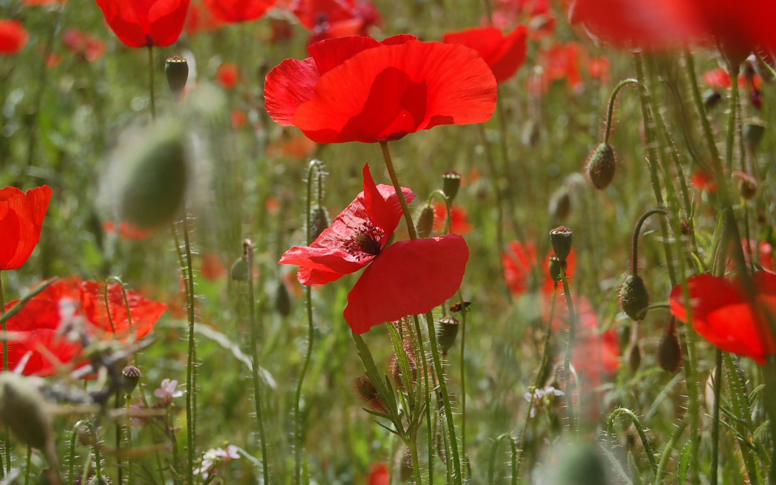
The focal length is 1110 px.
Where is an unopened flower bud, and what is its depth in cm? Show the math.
Position in the image: (601, 166)
Edge pixels: (599, 188), (604, 143)
Apparent span = sqrt((604 - 599)^2 + (188 - 143)^2) = 45 px
True span: about 1.8 cm
Distance from the camera = focal length * true span / apparent span = 1110 * 1.8 / 45 = 44.4 cm
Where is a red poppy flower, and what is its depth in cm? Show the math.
Position in the image: (379, 88)
Edge pixels: (264, 95), (494, 82)
Apparent span = sqrt((494 - 264)^2 + (95 - 82)^2) = 230 px
True span: about 7.2 cm
Distance from the camera = focal length * true span / apparent span = 1110 * 7.2 / 230 = 34.7 cm
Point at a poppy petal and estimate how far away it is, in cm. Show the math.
Position in the image: (407, 281)
Edge pixels: (345, 318), (466, 247)
Apparent span = sqrt((466 - 345)^2 + (318 - 247)^2) = 140 px
True span: about 4.3 cm
Distance from the camera = focal length * true span / apparent span = 1110 * 4.3 / 140 = 34.1 cm
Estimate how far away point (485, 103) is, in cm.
35.6
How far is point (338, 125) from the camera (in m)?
0.350
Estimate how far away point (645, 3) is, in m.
0.266
